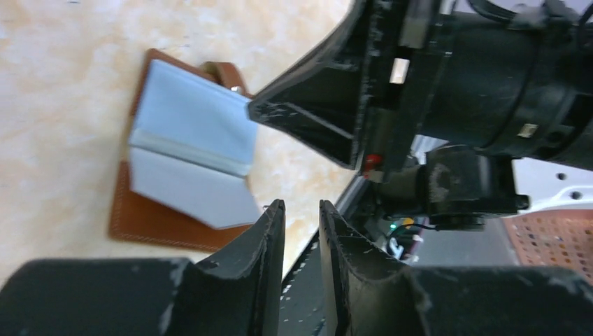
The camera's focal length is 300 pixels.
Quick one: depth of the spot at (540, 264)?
About 673 millimetres.

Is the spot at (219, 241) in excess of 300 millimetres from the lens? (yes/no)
No.

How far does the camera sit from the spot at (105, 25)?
About 216 millimetres.

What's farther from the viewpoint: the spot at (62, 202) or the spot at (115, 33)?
The spot at (115, 33).

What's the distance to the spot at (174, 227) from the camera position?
About 185 millimetres.

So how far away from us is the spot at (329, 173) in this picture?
About 347 millimetres.

